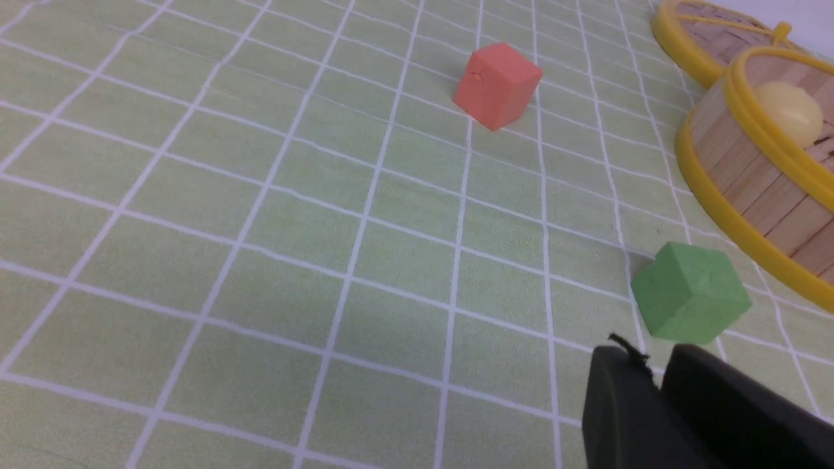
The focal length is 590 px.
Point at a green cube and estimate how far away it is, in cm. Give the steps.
Pixel: (690, 294)
Endpoints: (647, 328), (728, 258)
Apparent span = √((728 − 647)² + (328 − 258)²) = 107 px
Physical span ≈ 5.3 cm
Depth = focal length × physical span ÷ apparent span = 590 × 5.3 ÷ 107 = 29.2 cm
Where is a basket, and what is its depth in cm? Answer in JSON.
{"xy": [760, 180], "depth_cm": 35.4}
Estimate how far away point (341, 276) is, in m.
0.252
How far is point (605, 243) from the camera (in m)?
0.327
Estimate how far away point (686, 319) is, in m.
0.281
